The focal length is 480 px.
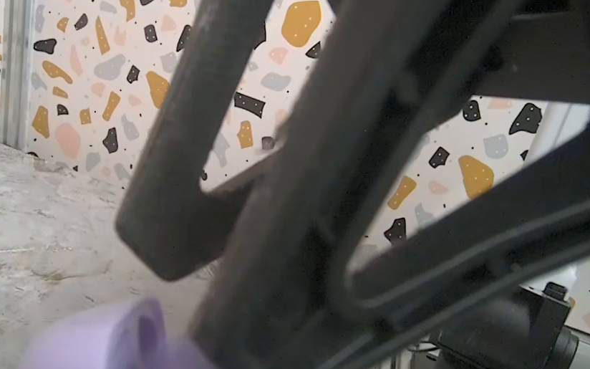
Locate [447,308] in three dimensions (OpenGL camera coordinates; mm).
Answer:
(19, -15, -65)

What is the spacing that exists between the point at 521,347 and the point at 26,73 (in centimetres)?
84.5

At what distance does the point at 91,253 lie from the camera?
0.54m

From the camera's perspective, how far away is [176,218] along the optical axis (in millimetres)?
81

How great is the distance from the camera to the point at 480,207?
6.7cm

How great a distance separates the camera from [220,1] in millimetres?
78

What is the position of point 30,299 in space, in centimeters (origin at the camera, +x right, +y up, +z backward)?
(-25.7, -10.4, -43.2)

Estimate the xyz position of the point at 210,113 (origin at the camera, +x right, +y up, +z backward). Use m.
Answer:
(-0.015, 0.011, -0.080)

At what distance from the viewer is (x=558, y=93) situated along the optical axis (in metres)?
0.10

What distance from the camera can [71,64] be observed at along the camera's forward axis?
812 mm

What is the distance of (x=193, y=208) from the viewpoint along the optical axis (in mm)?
82

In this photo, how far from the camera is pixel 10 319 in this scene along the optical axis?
39.9 cm

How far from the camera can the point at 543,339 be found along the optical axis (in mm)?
360
